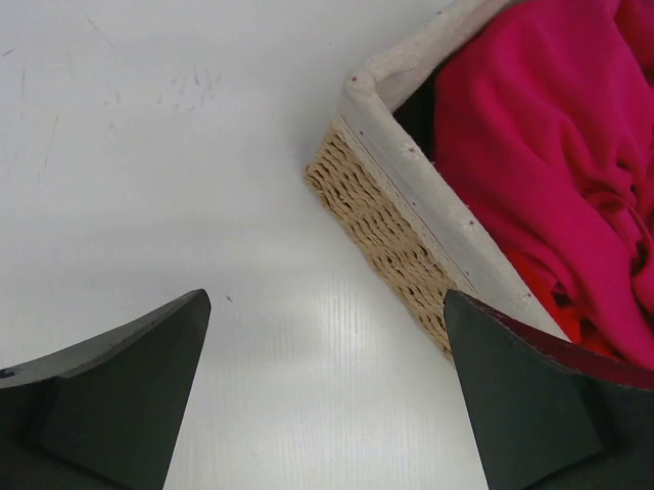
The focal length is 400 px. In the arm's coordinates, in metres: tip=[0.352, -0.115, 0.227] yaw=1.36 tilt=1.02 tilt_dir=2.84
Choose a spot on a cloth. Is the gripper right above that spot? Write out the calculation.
Cloth: pixel (544, 114)
Spot straight below the gripper: (291, 300)
Gap right in the picture ≈ 0.139 m
Gap up in the picture ≈ 0.110 m
Picture right, in the arm's axes = (cos(yaw), sin(yaw)) = (cos(1.36), sin(1.36)) = (0.209, 0.978)
Picture up, in the arm's axes = (-sin(yaw), cos(yaw)) = (-0.978, 0.209)
Move = gap right × picture right + gap up × picture up = 0.139 × (0.209, 0.978) + 0.110 × (-0.978, 0.209) = (-0.079, 0.159) m
Goal = tip + move = (0.352, -0.115) + (-0.079, 0.159) = (0.273, 0.044) m
Distance to move = √((-0.079)² + 0.159²) = 0.178 m
Lined up (within 0.02 m)? 0.178 ≥ 0.02, so no
